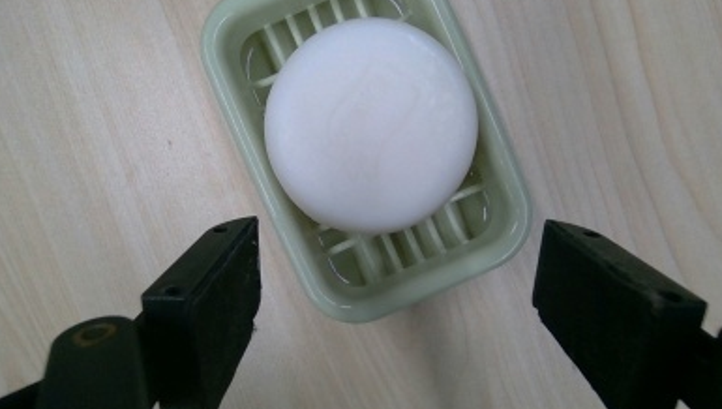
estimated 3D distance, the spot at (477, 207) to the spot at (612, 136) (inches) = 3
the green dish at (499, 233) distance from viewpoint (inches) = 6
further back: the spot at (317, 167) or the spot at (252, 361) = spot at (252, 361)
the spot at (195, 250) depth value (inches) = 3
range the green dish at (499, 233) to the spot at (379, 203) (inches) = 2
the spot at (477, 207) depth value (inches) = 6
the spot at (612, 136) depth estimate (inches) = 7
